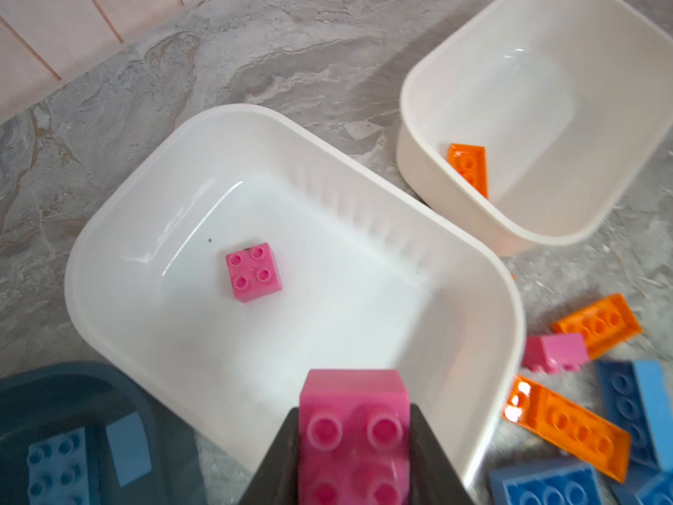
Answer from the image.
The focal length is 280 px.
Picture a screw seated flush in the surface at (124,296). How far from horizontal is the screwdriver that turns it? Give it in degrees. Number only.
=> 12
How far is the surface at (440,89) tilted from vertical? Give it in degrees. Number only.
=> 10
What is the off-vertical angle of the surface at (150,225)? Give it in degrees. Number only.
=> 9
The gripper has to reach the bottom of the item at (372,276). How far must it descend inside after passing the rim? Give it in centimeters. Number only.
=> 6.4
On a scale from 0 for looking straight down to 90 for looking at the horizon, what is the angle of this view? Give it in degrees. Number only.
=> 18
